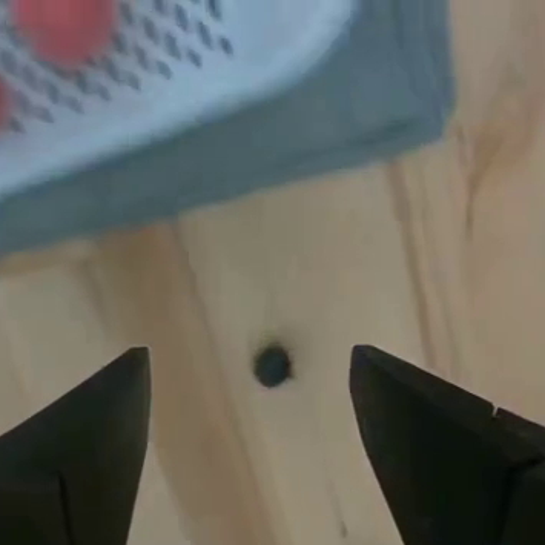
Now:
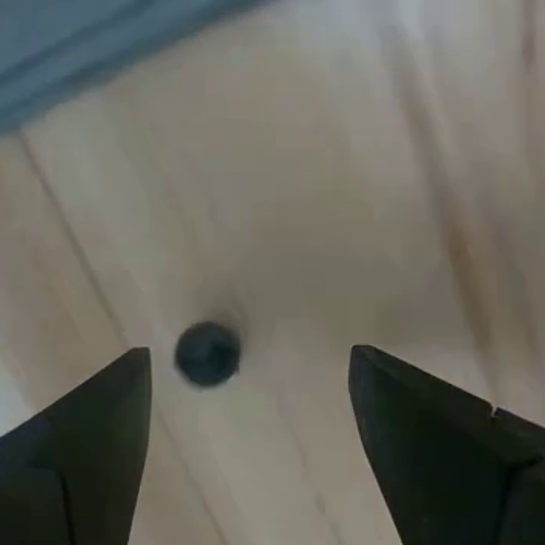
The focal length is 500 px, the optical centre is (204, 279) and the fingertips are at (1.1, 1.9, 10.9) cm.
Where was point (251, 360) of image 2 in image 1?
[301, 366]
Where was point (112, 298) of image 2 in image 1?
[213, 322]
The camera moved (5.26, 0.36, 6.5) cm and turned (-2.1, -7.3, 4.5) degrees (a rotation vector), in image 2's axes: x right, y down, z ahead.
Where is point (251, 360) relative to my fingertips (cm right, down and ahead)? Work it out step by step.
In image 1: (301, 366)
Lens distortion: small
With the camera's turn undone = (301, 366) rotated by (2.1, 7.3, -4.5) degrees = (374, 339)
Disparity in x = 374 − 251 = 123 px
Pixels from centre = 374 − 204 = 170 px
Depth = (focal length × move right − pixels from centre × move ahead) ÷ disparity = (500 × 5.26 − 170 × 6.5) ÷ 123 = (2630 − 1105) ÷ 123 = 1525 ÷ 123 = 12.4 cm
Right of the camera = (x − centre x) × depth ÷ focal length = (251 − 204) × 12.4 ÷ 500 = 1.2 cm
Down from the camera = (y − centre y) × depth ÷ focal length = (360 − 279) × 12.4 ÷ 500 = 2.0 cm
From the fingertips = (right, down, depth) − fingertips = (1.2, 2.0, 12.4) − (1.1, 1.9, 10.9) = (0.1, 0.1, 1.5) cm
If I closed now, would that point be between the fingertips? maybe
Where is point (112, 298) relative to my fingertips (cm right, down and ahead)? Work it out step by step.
In image 1: (213, 322)
Lens distortion: small
With the camera's turn undone = (213, 322) rotated by (2.1, 7.3, -4.5) degrees = (280, 301)
Disparity in x = 280 − 112 = 168 px
Pixels from centre = 280 − 204 = 76 px
Depth = (focal length × move right − pixels from centre × move ahead) ÷ disparity = (500 × 5.26 − 76 × 6.5) ÷ 168 = (2630 − 494) ÷ 168 = 2136 ÷ 168 = 12.7 cm
Right of the camera = (x − centre x) × depth ÷ focal length = (112 − 204) × 12.7 ÷ 500 = -2.3 cm
Down from the camera = (y − centre y) × depth ÷ focal length = (298 − 279) × 12.7 ÷ 500 = 0.5 cm
From the fingertips = (right, down, depth) − fingertips = (-2.3, 0.5, 12.7) − (1.1, 1.9, 10.9) = (-3.4, -1.4, 1.8) cm
If I closed now, would that point be between the fingertips? no
